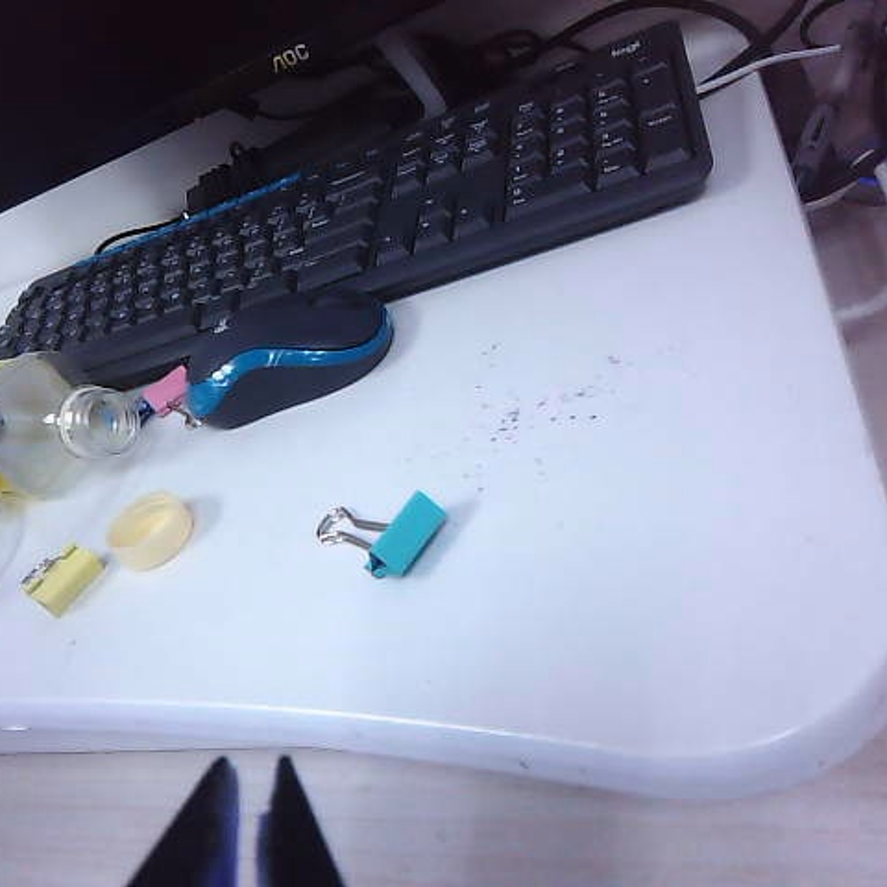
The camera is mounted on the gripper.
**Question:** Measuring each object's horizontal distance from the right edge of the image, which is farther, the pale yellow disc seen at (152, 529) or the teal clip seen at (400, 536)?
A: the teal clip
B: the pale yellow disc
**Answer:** B

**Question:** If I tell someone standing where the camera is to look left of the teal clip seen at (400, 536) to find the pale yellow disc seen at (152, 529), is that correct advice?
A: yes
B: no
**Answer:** A

